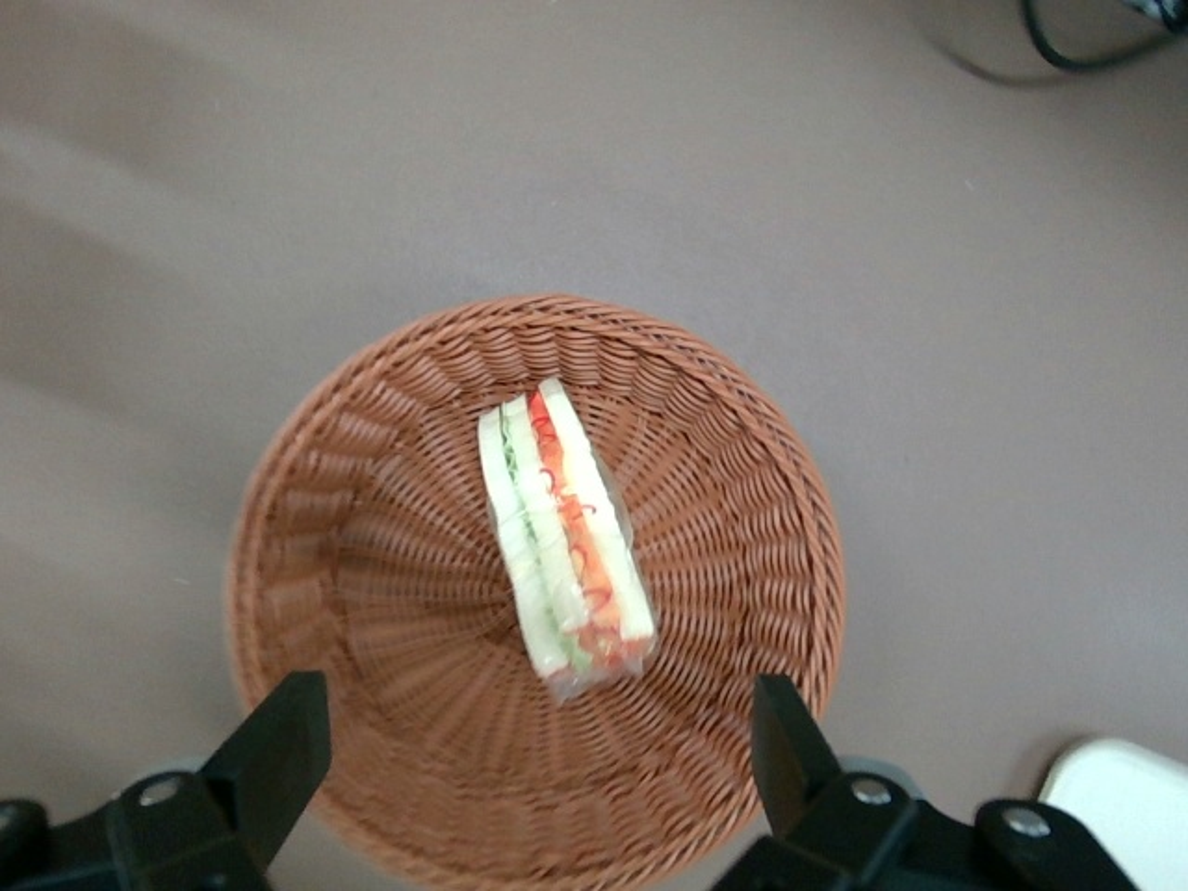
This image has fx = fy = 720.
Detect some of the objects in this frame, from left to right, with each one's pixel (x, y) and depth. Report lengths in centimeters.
- brown wicker basket: [364, 554], 37.6 cm
- wrapped sandwich: [585, 615], 26.8 cm
- white plastic object: [1133, 799], 41.4 cm

